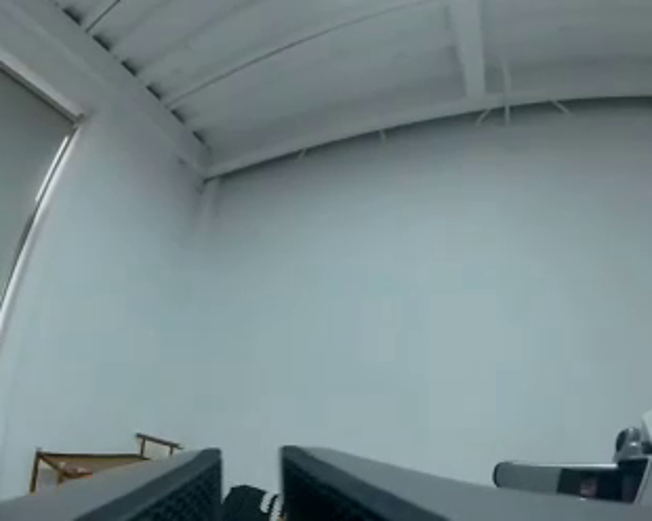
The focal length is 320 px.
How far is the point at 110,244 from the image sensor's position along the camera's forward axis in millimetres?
1553

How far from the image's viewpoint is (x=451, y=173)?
5.967 ft

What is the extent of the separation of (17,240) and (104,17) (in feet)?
4.594

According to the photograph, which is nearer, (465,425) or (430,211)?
(465,425)

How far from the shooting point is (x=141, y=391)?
1580mm

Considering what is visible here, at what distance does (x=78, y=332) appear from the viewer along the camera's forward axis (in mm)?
1281

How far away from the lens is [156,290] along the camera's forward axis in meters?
1.837

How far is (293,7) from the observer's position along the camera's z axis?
1.482 m

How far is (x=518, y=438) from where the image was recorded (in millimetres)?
1114

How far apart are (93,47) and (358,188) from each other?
1890 millimetres

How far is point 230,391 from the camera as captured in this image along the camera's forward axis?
62.74 inches

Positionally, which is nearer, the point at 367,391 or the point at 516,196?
the point at 367,391

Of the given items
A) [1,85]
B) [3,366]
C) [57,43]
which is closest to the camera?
[3,366]

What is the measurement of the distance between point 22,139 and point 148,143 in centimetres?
84.4

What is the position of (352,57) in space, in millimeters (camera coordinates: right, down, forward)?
(189, -1198, 1763)

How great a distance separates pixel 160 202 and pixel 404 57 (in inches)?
70.47

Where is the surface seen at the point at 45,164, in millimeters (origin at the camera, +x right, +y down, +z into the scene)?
(-1495, -578, 1300)

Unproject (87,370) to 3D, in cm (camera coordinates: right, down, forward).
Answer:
(-121.8, 56.1, 127.8)

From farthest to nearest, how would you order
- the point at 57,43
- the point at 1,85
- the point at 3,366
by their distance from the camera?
the point at 57,43 > the point at 1,85 > the point at 3,366

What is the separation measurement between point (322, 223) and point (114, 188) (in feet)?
4.233

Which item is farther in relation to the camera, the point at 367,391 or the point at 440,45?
the point at 440,45

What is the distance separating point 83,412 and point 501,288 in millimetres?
2151

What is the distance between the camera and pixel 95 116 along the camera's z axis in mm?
1531
